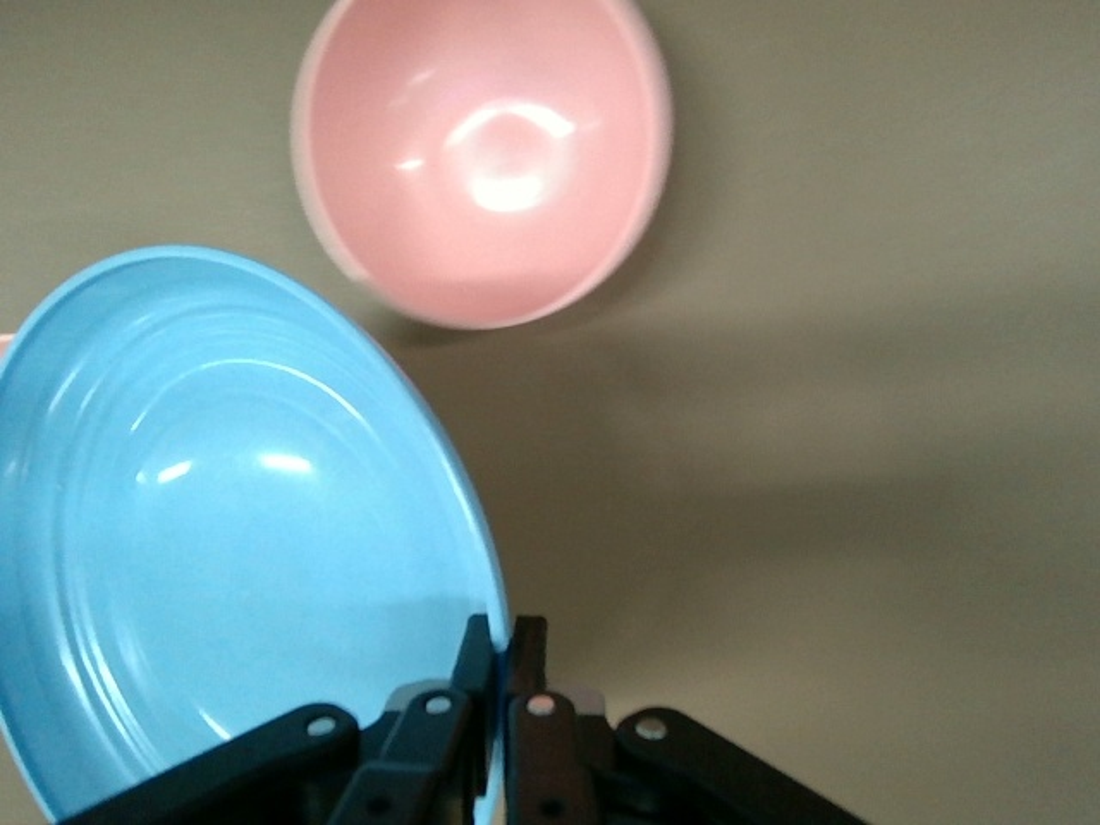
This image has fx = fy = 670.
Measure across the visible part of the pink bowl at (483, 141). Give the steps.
Physical size ≈ 13.7 cm
Opposite edges: (294, 164), (667, 164)
Apparent size = 667 − 294 = 373 px
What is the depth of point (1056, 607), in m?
0.290
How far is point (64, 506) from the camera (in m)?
0.187
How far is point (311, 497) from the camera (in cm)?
17.3
